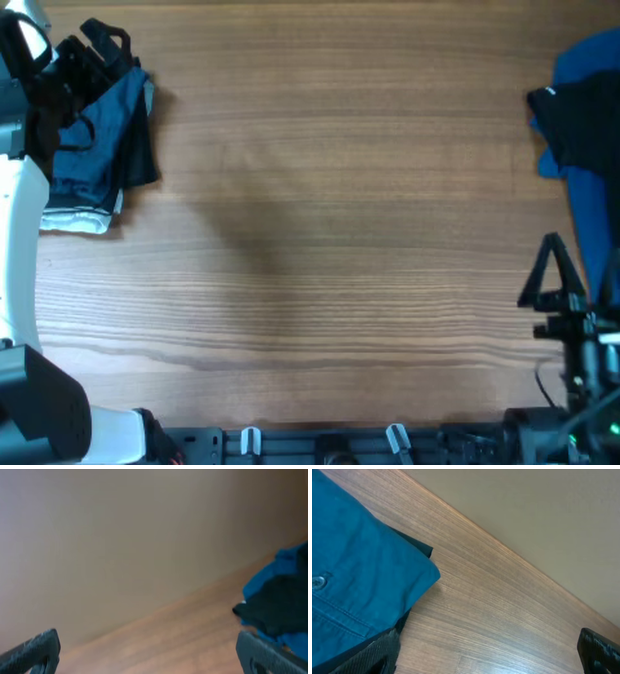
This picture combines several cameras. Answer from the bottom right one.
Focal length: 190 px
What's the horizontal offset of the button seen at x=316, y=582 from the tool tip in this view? left by 17.7 cm
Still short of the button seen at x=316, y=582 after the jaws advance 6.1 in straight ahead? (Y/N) N
